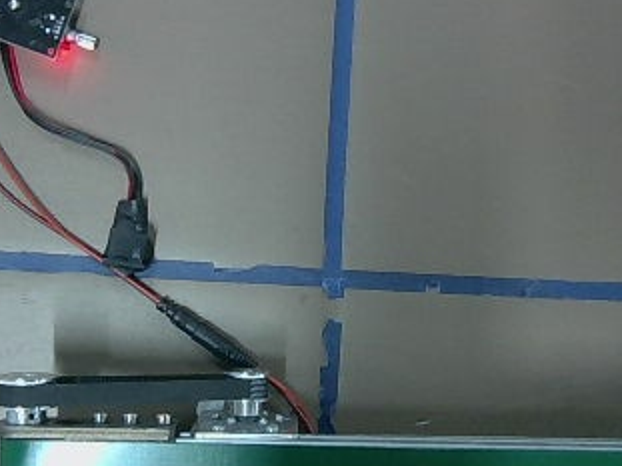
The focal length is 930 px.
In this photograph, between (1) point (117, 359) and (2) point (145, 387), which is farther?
(1) point (117, 359)

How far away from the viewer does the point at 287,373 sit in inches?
18.99

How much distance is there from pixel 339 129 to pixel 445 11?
0.270ft

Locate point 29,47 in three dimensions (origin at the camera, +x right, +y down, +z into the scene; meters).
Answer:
(-0.140, -0.092, 0.464)

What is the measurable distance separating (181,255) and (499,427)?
19.0 centimetres

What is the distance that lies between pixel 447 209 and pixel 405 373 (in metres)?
0.089

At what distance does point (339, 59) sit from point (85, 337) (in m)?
0.196

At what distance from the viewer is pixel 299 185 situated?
0.485 m

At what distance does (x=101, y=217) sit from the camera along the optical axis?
480mm

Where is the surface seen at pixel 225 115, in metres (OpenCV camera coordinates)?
(-0.045, -0.061, 0.483)

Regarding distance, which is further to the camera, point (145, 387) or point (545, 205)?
point (545, 205)

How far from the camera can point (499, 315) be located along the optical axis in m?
0.488

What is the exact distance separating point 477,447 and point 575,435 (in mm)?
99

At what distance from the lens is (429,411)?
0.486m

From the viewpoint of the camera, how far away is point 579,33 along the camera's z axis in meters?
0.493

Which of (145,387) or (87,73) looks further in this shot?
(87,73)

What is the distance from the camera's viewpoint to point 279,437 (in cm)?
41.1

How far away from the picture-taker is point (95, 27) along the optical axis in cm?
48.1

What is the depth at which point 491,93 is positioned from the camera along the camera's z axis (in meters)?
0.490

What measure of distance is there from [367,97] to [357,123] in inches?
0.57

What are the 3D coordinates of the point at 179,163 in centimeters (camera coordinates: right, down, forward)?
(-6.8, -3.6, 48.2)
